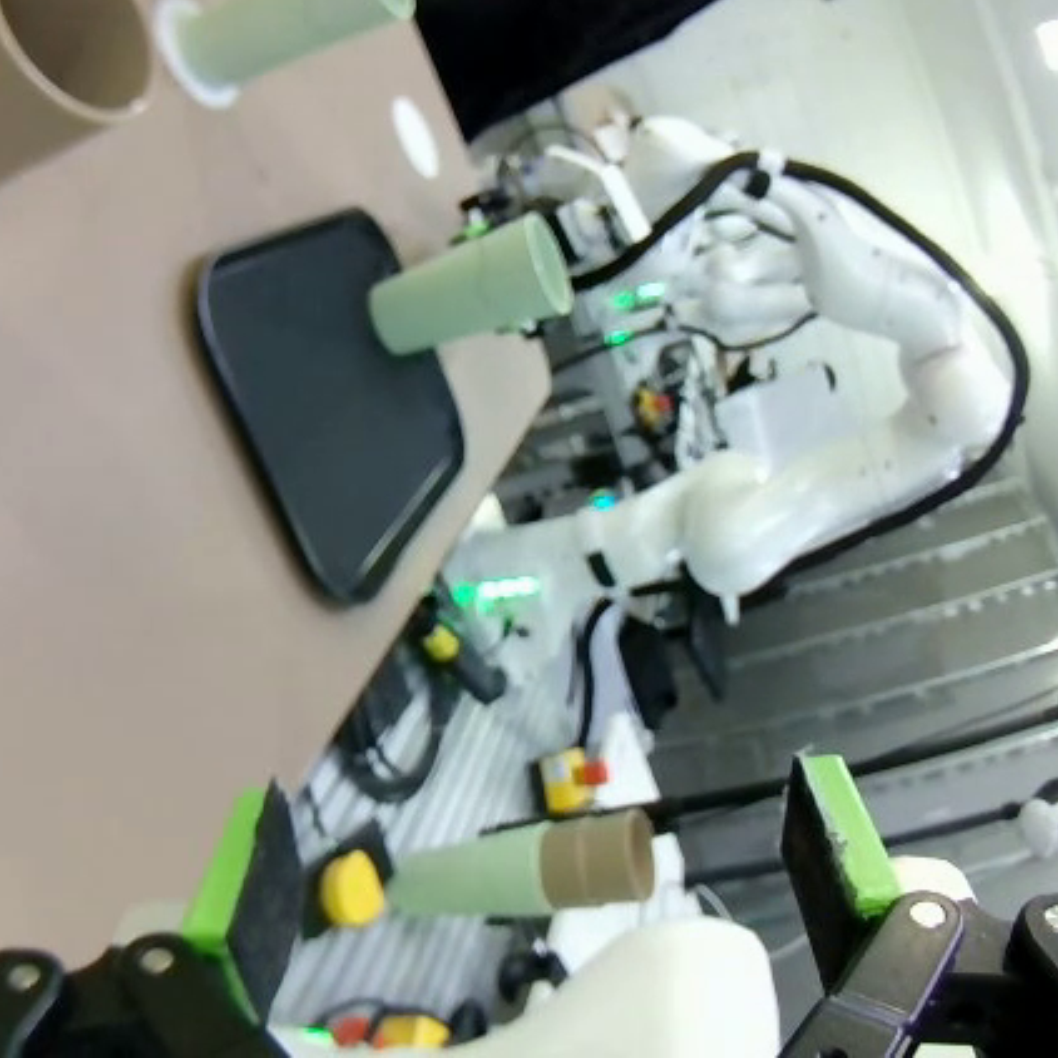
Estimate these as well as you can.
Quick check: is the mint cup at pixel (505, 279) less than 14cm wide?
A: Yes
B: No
A
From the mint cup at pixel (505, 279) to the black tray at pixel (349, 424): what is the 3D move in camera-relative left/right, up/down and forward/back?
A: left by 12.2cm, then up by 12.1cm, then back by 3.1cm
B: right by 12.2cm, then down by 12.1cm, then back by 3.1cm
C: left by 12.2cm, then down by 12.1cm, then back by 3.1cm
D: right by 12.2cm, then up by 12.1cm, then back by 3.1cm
C
